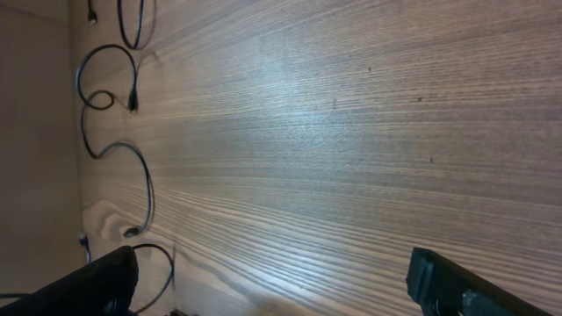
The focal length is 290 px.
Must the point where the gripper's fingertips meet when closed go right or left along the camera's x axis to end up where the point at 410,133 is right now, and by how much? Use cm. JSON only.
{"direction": "right", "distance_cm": 12.6}

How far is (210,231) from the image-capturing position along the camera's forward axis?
0.45m

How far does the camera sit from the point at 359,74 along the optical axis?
294mm

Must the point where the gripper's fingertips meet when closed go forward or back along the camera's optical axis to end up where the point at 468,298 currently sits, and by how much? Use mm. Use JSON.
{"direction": "back", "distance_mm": 26}

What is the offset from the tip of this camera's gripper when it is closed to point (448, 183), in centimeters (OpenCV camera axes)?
(15.3, -1.1, 16.0)

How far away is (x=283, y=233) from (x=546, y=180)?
262 millimetres

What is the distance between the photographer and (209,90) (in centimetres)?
42.8

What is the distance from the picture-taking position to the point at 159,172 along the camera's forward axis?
51.9cm

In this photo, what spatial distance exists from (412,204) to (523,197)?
84 mm

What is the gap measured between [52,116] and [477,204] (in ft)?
2.85

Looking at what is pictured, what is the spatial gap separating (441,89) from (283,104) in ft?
0.56

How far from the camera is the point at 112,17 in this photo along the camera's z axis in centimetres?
58.3

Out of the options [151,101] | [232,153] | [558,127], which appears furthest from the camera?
[151,101]

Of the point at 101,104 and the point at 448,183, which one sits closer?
the point at 448,183

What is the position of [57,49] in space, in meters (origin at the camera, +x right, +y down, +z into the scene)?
(-0.551, -0.269, 0.704)

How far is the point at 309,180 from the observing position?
1.108 ft

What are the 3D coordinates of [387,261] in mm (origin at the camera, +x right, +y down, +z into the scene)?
(112, 107, 291)

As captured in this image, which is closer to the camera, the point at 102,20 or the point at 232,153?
the point at 232,153

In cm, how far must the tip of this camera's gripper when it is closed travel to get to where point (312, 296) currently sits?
28.9

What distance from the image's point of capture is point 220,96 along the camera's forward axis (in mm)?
415

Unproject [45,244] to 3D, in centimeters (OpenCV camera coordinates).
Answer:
(-56.7, 21.2, 68.6)

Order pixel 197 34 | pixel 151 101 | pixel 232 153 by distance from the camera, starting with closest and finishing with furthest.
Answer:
pixel 232 153 < pixel 197 34 < pixel 151 101

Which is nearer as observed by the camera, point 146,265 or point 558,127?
point 558,127

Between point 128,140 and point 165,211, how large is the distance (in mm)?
177

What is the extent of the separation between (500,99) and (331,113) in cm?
14.9

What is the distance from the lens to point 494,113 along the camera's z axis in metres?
0.23

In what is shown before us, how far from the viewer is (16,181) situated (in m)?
0.64
